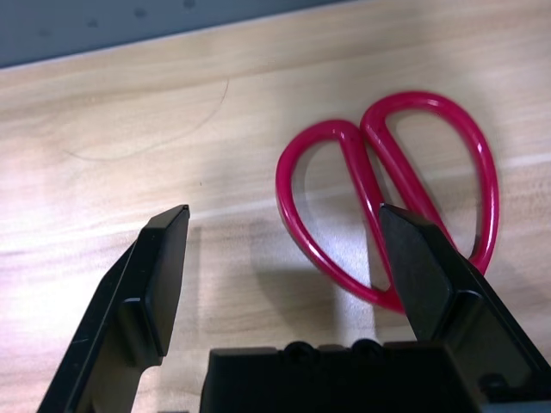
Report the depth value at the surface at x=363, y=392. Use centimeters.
From the lens, the surface at x=363, y=392 is about 5.5 centimeters away.
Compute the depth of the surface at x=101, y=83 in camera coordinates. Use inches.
The camera is separated from the surface at x=101, y=83 by 6.9 inches.
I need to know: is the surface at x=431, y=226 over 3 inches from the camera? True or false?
true
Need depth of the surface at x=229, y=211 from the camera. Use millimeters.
Seen from the camera, the surface at x=229, y=211 lies at a depth of 151 millimeters.
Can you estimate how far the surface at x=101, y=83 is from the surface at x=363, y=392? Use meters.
The real-world distance between the surface at x=363, y=392 and the surface at x=101, y=83 is approximately 0.185 meters.
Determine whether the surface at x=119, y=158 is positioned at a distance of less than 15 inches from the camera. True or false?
true
